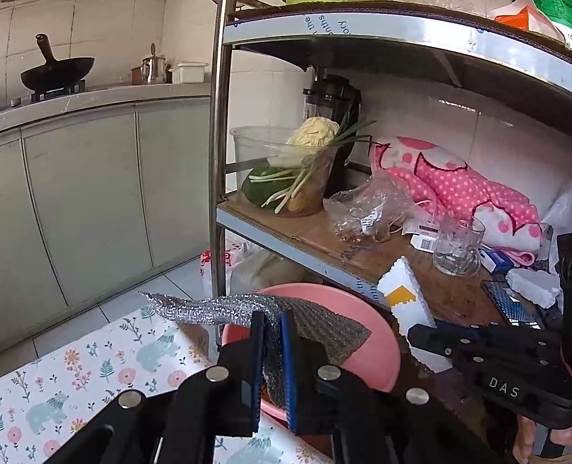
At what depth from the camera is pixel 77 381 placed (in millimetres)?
225

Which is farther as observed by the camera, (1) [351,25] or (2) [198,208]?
(2) [198,208]

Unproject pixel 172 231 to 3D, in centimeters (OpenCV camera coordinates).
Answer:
(-46.5, -0.7, 110.4)

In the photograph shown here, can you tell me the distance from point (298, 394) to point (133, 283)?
1.155 metres

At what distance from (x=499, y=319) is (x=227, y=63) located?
675 mm

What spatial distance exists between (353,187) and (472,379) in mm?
710

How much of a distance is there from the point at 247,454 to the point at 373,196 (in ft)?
1.344

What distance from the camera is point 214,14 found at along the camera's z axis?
0.940m

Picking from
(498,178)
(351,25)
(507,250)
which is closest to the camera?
(351,25)

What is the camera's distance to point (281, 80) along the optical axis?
0.873m

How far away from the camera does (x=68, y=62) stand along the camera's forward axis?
634 mm

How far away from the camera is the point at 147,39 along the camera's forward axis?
1127 mm

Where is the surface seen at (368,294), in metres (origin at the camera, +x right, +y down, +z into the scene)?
(0.135, 0.100, 0.443)

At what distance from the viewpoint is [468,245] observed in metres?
0.385

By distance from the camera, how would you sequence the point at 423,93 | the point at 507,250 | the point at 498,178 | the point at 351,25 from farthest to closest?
1. the point at 423,93
2. the point at 498,178
3. the point at 507,250
4. the point at 351,25

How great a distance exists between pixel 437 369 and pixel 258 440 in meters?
0.177

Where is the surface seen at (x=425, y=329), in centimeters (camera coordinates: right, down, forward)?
(10.8, 7.3, 19.0)

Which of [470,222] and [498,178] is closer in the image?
[470,222]

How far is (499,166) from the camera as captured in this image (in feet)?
1.789

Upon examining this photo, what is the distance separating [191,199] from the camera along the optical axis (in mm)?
1123

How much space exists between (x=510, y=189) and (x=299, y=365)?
699 mm

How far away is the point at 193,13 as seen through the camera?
100.4cm
